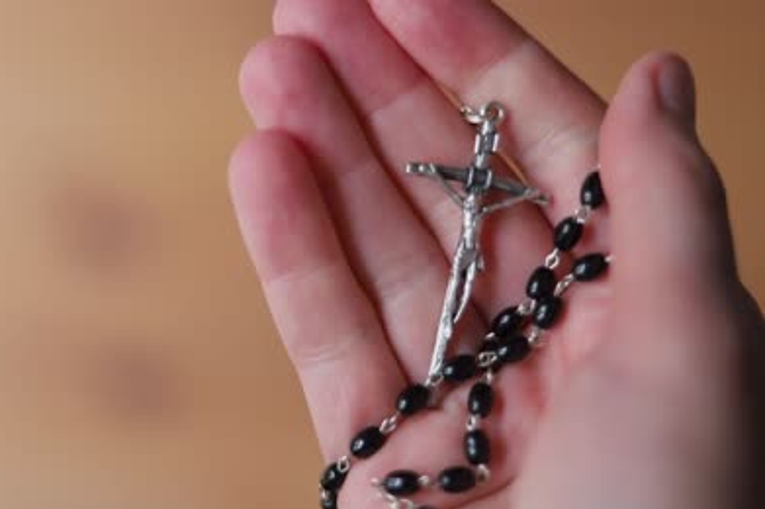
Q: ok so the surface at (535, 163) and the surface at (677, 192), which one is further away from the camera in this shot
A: surface at (535, 163)
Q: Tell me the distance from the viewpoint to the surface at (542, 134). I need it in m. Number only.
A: 0.356
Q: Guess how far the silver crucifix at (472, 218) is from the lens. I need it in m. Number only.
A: 0.353
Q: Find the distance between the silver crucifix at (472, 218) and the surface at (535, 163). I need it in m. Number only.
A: 0.017
